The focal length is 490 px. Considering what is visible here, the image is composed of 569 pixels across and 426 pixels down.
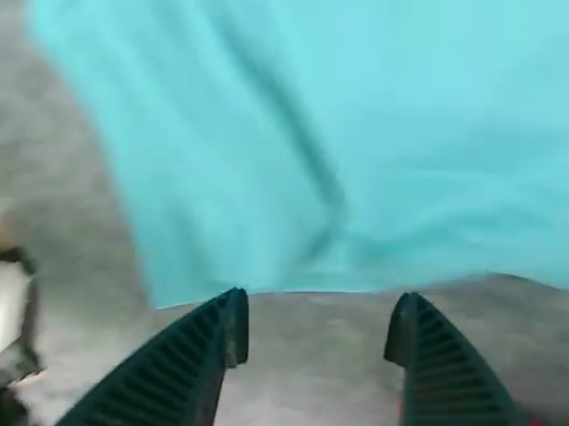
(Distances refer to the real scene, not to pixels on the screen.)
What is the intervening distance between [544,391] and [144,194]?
0.534 ft

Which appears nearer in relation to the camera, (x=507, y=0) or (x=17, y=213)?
(x=507, y=0)

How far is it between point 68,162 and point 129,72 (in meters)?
0.048

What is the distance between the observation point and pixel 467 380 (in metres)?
0.095

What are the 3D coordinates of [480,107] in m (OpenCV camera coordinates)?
(0.055, -0.030, 0.143)

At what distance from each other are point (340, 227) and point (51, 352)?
0.165 m

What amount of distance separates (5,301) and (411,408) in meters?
0.200

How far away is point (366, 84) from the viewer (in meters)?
0.147

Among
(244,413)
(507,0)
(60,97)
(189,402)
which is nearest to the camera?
(189,402)

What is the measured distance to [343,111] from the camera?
0.151m

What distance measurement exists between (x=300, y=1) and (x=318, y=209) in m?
0.065

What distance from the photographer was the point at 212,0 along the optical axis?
0.147m

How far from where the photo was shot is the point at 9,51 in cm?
17.0

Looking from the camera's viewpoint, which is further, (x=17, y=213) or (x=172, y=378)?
(x=17, y=213)

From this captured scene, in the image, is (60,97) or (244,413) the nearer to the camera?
(60,97)

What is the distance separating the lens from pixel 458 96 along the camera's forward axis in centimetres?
14.2

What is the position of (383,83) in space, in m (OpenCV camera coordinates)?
(0.029, -0.038, 0.145)

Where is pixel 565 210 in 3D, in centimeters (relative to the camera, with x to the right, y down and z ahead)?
(8.3, -0.1, 15.0)

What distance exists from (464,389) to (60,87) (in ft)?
0.513

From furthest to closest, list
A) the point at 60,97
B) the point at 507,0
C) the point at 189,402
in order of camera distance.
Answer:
the point at 60,97 → the point at 507,0 → the point at 189,402

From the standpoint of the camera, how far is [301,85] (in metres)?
0.151

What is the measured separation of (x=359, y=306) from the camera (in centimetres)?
18.3

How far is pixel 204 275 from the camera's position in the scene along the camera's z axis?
0.194 metres
